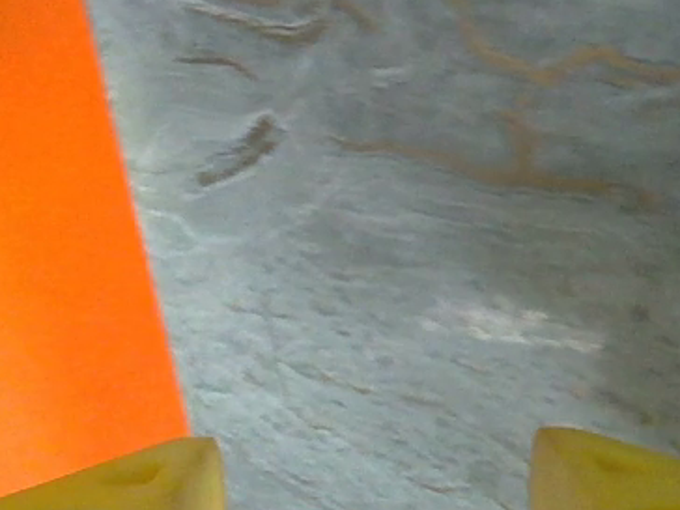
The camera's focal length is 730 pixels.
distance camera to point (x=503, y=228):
10.2 cm
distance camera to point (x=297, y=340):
13.6 cm
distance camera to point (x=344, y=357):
13.0 cm
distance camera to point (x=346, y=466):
13.9 cm
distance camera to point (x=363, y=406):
13.1 cm
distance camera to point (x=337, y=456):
14.0 cm
